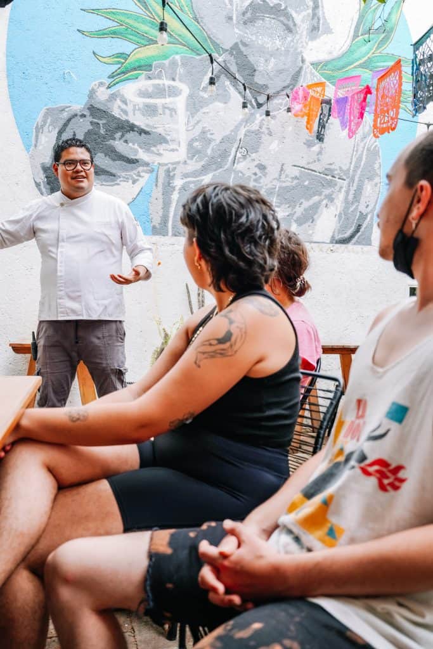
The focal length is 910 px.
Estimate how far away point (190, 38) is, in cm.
488.4
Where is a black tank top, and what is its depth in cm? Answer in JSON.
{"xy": [256, 401], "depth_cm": 201.1}
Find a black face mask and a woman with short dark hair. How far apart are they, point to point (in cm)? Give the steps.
Black face mask: pixel (405, 246), depth ≈ 170.4 cm
Woman with short dark hair: pixel (291, 296), depth ≈ 329.8 cm
Gap across the image ≈ 9.5 cm
Depth gap = 329.8 - 170.4 = 159.4 cm
Total distance = √(gap across the image² + depth gap²) = √(9.5² + 159.4²) = 159.7 cm
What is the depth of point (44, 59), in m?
4.716
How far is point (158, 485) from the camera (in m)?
1.976
